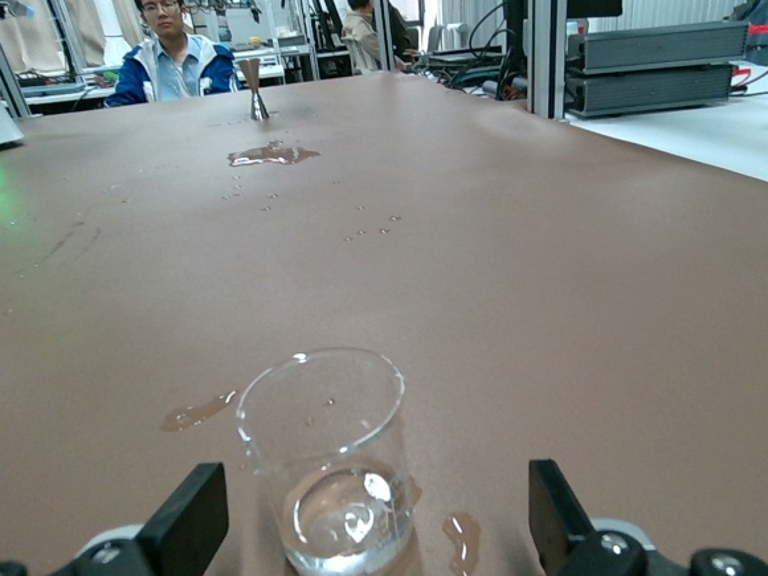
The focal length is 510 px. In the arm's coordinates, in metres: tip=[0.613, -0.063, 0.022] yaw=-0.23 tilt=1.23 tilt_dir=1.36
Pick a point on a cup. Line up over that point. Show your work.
Cup: at (318, 416)
Spot straight below the gripper: (388, 519)
Offset right in the image ~ -0.032 m
Offset up in the image ~ 0.055 m
Image right, in the arm's axes = (cos(yaw), sin(yaw)) = (cos(-0.23), sin(-0.23)) = (0.974, -0.228)
Image up, in the arm's axes = (-sin(yaw), cos(yaw)) = (0.228, 0.974)
Move = offset right * image right + offset up * image up = -0.032 * (0.974, -0.228) + 0.055 * (0.228, 0.974) = (-0.019, 0.061) m
Goal = tip + move = (0.613, -0.063) + (-0.019, 0.061) = (0.594, -0.002) m
Length of the move = sqrt((-0.019)**2 + 0.061**2) = 0.064 m
Lined up already (within 0.02 m)? 0.064 >= 0.02, so no
